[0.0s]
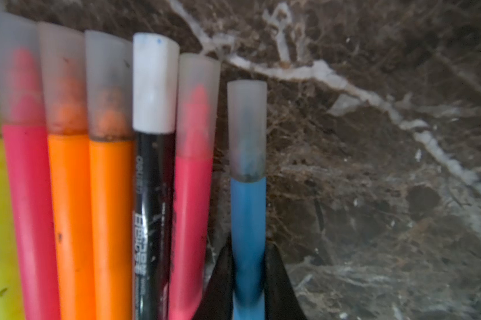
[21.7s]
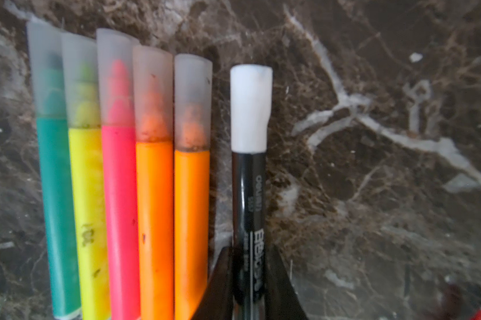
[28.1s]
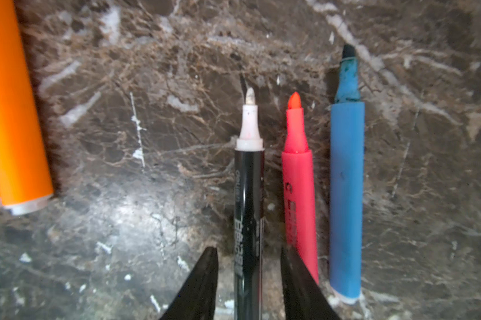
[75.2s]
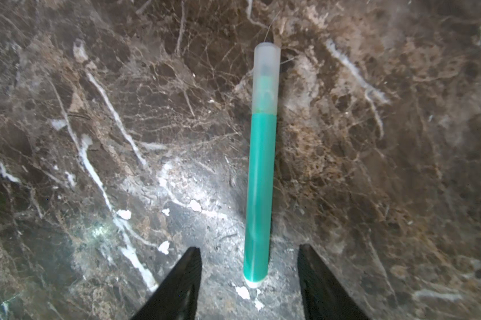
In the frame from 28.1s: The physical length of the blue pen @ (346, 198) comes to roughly 122 millimetres.
